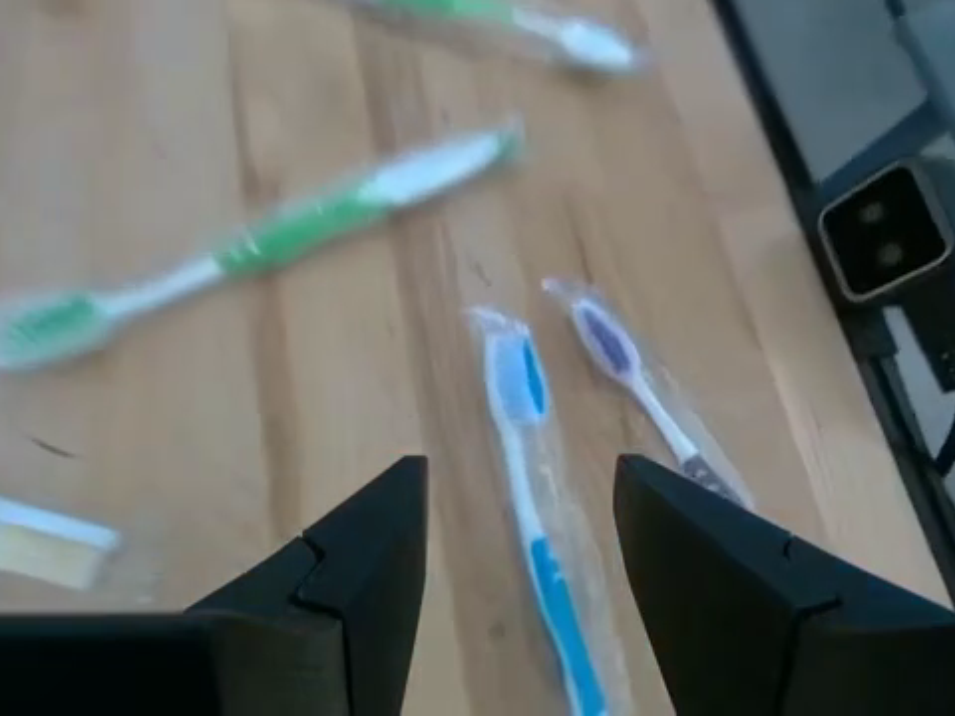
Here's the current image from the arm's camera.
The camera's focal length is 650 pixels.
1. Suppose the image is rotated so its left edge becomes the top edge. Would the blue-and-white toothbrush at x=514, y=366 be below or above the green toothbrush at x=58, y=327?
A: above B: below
B
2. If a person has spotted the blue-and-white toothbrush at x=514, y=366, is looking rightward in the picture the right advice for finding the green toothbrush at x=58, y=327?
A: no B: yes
A
